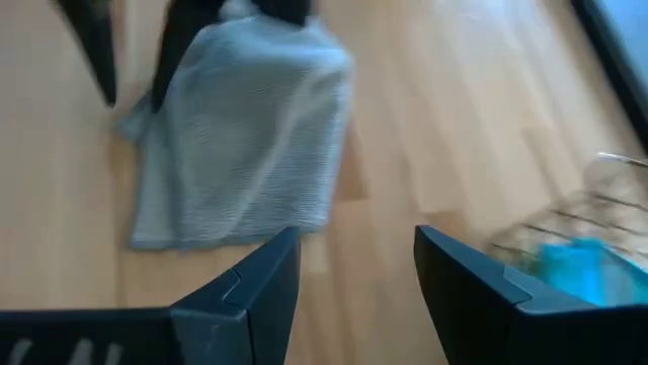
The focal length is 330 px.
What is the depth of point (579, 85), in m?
0.372
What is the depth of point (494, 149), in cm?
31.4
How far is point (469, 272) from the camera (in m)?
0.073
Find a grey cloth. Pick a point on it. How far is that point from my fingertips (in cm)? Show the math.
Where the fingertips would meet: at (359, 240), depth ≈ 10.9 cm
Grey cloth: at (239, 142), depth ≈ 25.0 cm
Forward = object depth - fingertip depth = 25.0 - 10.9 = 14.1 cm
Right of the fingertips ≈ -7.7 cm
Down from the fingertips ≈ -5.0 cm
Distance = √(forward² + right² + down²) = √(14.1² + (-7.7)² + (-5.0)²) = 16.8 cm
